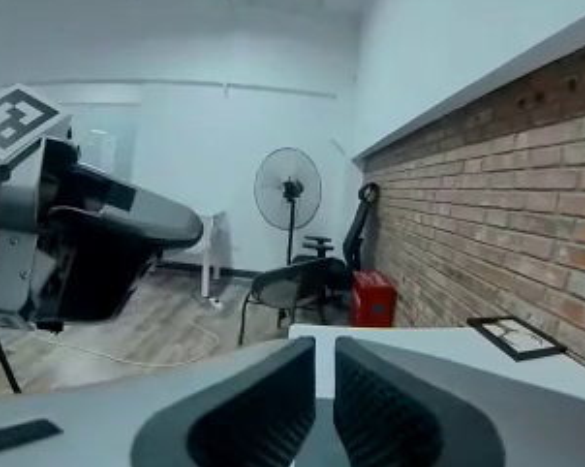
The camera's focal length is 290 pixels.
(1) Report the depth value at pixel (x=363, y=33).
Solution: That's 263.1 centimeters.
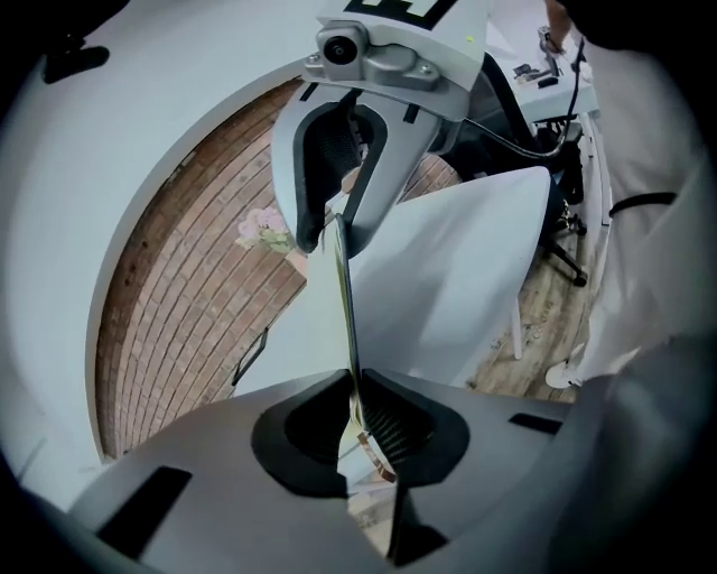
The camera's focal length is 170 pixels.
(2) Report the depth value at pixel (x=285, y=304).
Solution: That's 65.7 centimeters.
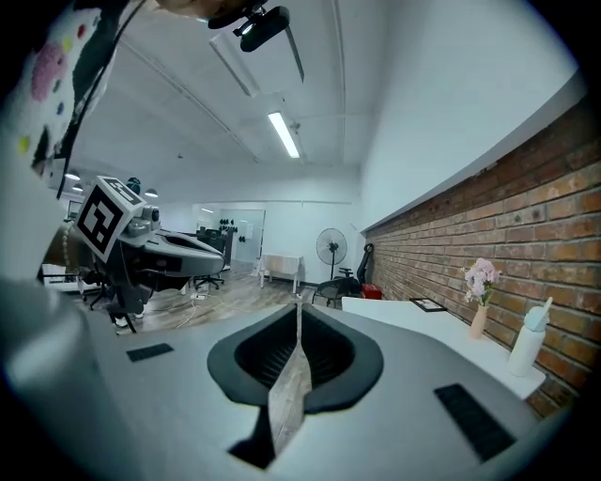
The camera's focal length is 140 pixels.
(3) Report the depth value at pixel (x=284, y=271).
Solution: That's 294.3 centimeters.
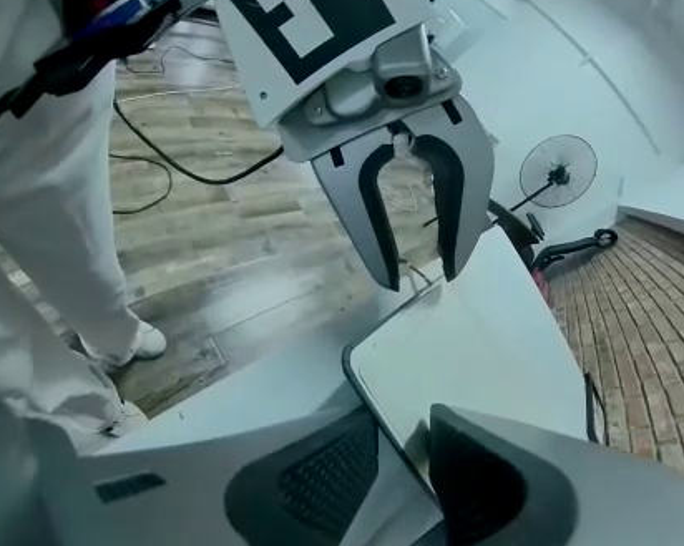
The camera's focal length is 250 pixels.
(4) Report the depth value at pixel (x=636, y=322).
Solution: That's 53.4 centimeters.
